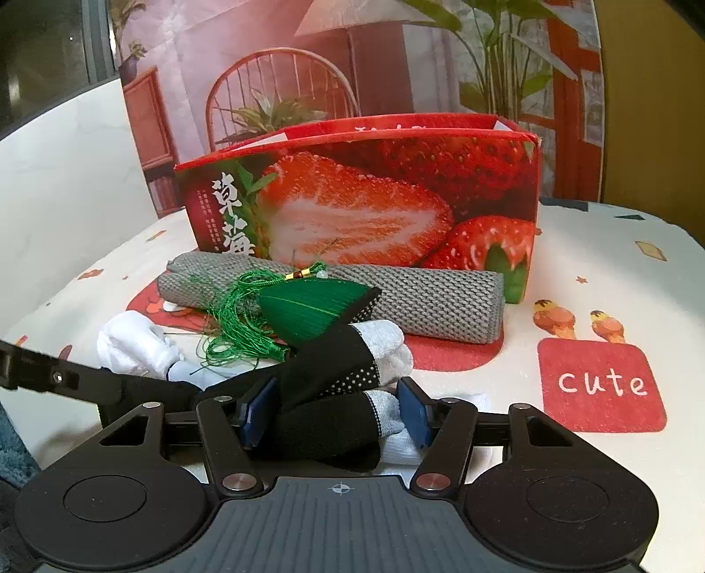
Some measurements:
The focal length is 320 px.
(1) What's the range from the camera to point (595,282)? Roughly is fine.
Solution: 23 cm
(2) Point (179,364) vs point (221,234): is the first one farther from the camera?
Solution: no
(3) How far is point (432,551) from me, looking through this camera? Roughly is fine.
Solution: 4 cm
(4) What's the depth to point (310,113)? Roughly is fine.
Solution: 62 cm
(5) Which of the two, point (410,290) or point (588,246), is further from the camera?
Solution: point (588,246)
